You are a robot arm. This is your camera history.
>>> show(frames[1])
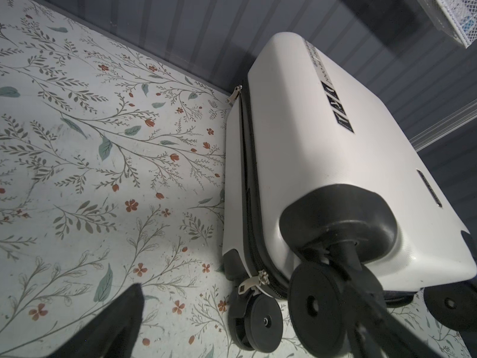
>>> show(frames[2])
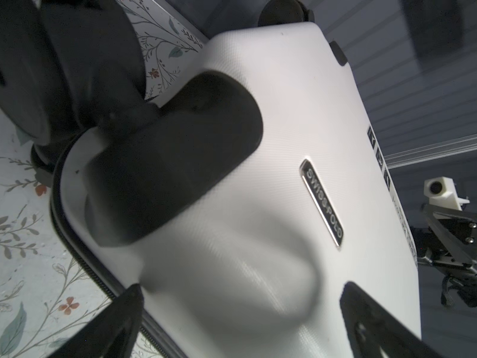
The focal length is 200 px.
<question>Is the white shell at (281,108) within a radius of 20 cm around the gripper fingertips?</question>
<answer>Yes.</answer>
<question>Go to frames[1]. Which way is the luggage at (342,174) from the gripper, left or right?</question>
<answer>Right.</answer>
